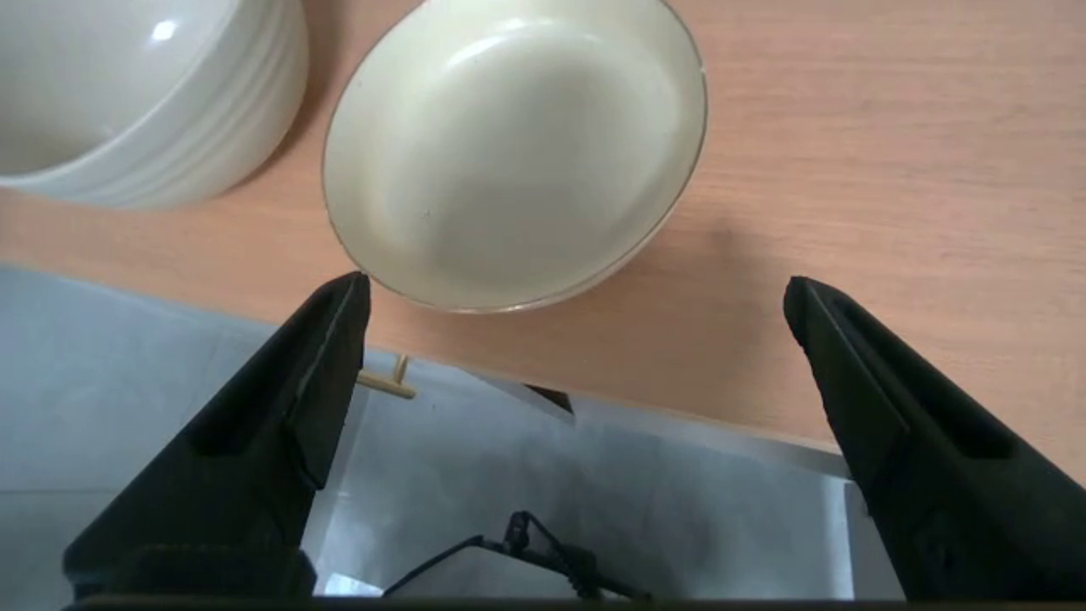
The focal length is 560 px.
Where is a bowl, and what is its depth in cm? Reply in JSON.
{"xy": [518, 128], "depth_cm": 24.1}
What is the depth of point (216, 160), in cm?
21.9
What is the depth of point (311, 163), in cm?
26.4
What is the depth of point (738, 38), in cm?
23.3
